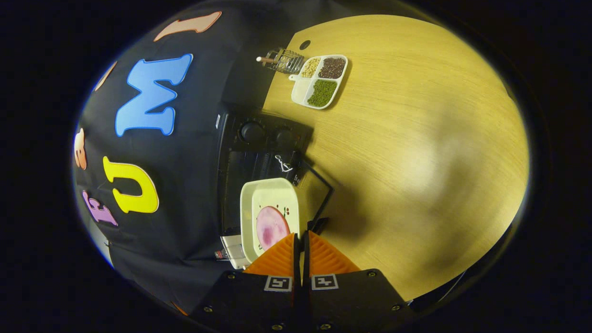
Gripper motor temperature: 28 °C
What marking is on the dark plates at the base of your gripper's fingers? Each plate has a square black-and-white marker on it.
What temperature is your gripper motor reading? It reads 28 °C.
the depth at the white square dish @ <266, 194>? Use centimeters. The camera is 21.1 centimetres from the white square dish @ <266, 194>.
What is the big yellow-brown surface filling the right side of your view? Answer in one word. Table
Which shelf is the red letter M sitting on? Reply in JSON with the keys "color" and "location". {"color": "The M is blue, not red", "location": "It isn't on a shelf; it's on the black surface at the left"}
Depth estimate for the point at <268, 200>, please. Use centimeters. Approximately 20.5 centimetres.
